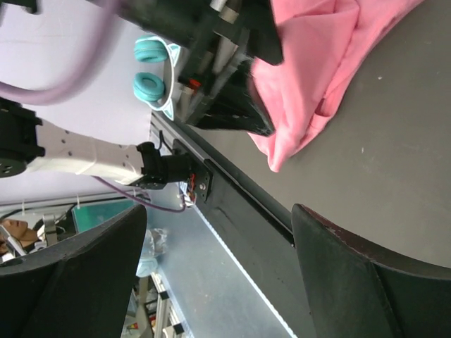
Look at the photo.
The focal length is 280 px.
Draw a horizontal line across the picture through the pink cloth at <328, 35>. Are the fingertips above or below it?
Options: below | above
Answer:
below
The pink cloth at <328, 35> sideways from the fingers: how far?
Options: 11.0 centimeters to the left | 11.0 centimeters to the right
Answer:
11.0 centimeters to the right
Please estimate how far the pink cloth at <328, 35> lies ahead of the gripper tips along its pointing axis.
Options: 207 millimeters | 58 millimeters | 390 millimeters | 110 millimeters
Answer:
207 millimeters
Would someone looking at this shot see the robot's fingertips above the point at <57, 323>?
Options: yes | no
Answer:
yes
